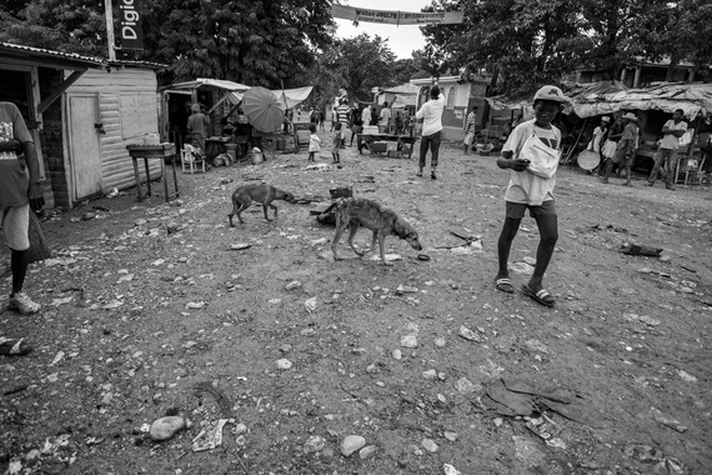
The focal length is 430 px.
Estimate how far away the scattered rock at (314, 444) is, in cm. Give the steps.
Opposite edges: (303, 444), (325, 444)
Physical size ~ 12.6 cm
Apparent size = 325 - 303 = 22 px
Distance = focal length * physical size / apparent size = 430 * 12.6 / 22 = 246.3 cm
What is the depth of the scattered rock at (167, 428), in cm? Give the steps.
Opposite edges: (149, 437), (188, 418)
Physical size ~ 26.1 cm
Apparent size = sqrt((188 - 149)**2 + (437 - 418)**2) = 43 px
Distance = focal length * physical size / apparent size = 430 * 26.1 / 43 = 261.0 cm
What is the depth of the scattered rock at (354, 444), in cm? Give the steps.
Opposite edges: (340, 445), (365, 445)
Physical size ~ 14.7 cm
Apparent size = 365 - 340 = 25 px
Distance = focal length * physical size / apparent size = 430 * 14.7 / 25 = 252.8 cm
